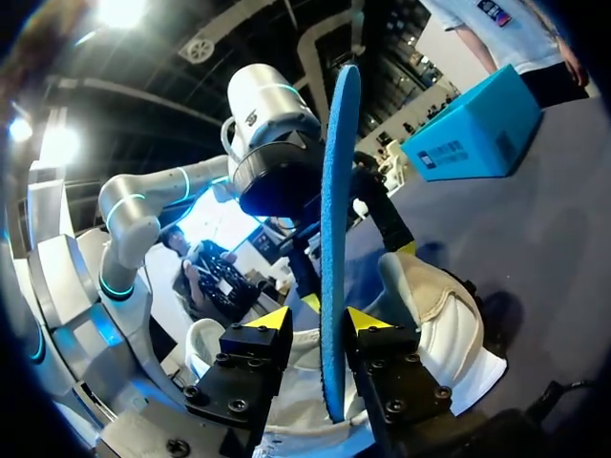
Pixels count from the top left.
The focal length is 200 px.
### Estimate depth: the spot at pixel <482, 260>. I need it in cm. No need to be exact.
About 17 centimeters.

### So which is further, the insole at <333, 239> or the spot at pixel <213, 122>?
The spot at pixel <213, 122>.

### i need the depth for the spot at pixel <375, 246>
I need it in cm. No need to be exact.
About 49 centimeters.

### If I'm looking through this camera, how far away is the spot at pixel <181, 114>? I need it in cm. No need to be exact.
About 347 centimeters.

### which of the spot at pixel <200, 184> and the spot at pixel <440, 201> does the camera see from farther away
The spot at pixel <200, 184>.

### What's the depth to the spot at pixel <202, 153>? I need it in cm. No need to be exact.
About 504 centimeters.

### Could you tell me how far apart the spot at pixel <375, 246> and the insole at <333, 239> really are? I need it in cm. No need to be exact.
About 43 centimeters.

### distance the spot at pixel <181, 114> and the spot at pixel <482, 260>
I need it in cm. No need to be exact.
About 574 centimeters.

